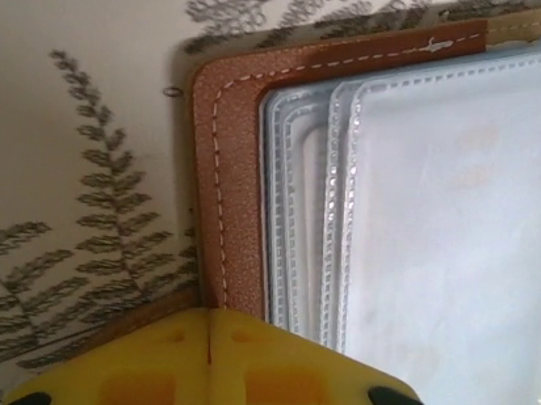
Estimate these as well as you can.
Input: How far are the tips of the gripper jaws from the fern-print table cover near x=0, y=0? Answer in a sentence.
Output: I estimate 6.6 cm.
